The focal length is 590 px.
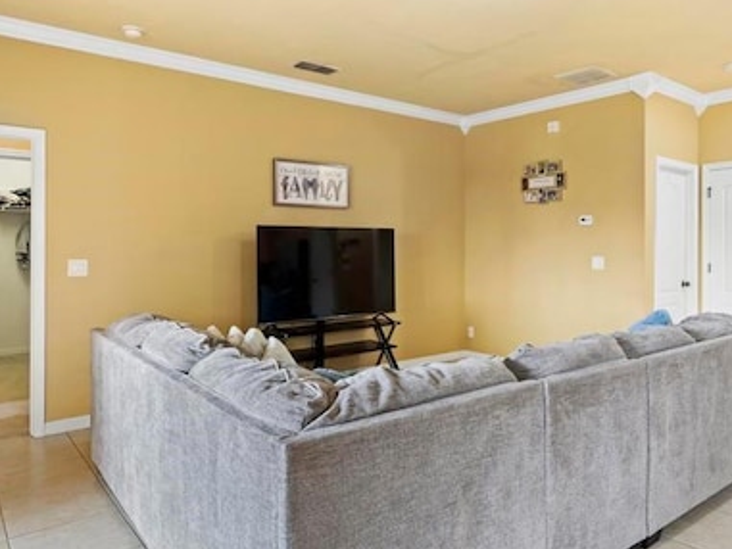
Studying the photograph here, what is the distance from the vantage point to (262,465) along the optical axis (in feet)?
4.89

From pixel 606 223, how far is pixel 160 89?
377 cm

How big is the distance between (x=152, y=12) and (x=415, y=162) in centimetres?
295

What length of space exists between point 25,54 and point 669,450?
14.3ft

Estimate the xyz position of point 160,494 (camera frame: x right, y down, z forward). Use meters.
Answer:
(-0.73, 0.79, 2.22)

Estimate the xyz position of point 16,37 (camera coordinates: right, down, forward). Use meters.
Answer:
(-2.21, -1.52, 3.90)

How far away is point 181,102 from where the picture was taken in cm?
452

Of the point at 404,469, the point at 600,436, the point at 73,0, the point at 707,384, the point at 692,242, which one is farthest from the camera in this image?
the point at 692,242

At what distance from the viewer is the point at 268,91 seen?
194 inches

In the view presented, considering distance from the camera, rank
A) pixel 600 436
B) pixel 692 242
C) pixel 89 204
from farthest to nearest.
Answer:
pixel 692 242 → pixel 89 204 → pixel 600 436

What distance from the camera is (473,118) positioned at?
6215 mm

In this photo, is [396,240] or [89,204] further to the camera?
[396,240]

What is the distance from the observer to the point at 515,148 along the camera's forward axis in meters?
5.78

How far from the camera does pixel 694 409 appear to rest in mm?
2559

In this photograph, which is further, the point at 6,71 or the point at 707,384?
the point at 6,71

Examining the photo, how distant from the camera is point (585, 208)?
5.17 metres

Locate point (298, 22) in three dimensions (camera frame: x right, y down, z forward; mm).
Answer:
(-414, -1600, 3717)

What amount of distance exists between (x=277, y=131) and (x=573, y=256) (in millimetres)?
2864

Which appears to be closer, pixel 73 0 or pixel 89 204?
pixel 73 0

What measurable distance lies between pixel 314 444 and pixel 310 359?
365cm

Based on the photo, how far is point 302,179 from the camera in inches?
202

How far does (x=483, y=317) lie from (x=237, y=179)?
2.94m

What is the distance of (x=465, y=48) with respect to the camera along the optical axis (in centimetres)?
412
